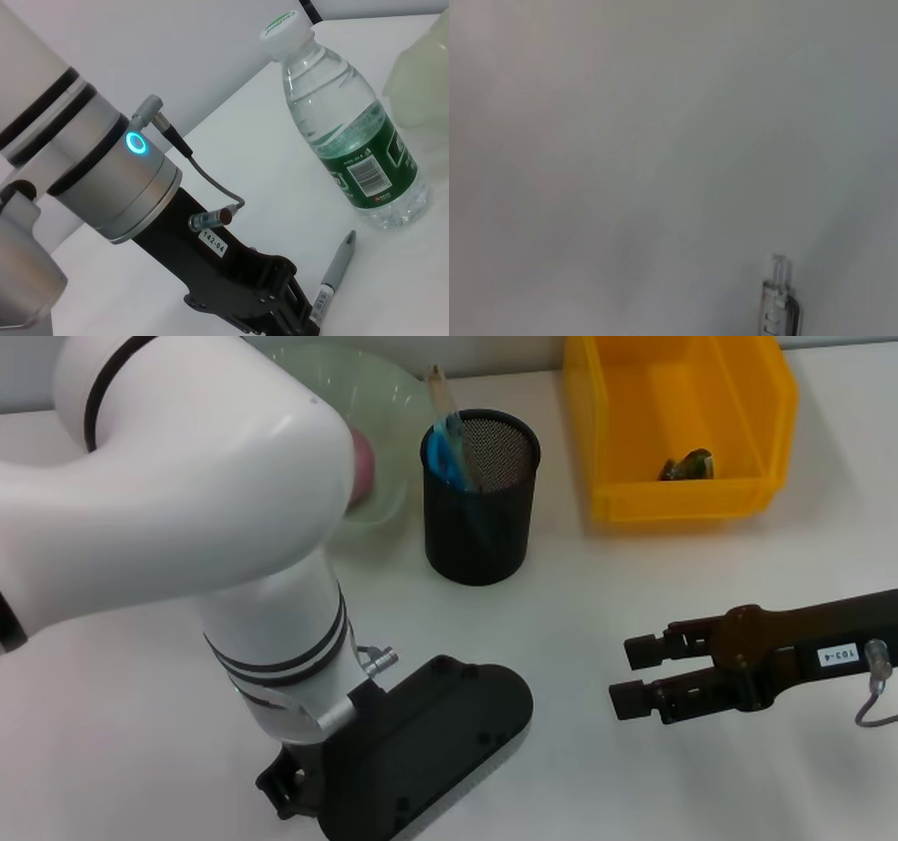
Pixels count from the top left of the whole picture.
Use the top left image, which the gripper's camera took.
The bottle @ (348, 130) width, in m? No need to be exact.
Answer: The width of the bottle @ (348, 130) is 0.06 m.
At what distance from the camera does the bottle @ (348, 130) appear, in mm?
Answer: The bottle @ (348, 130) sits 350 mm from the camera.
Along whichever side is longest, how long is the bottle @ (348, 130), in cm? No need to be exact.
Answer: The longest side of the bottle @ (348, 130) is approximately 18 cm.
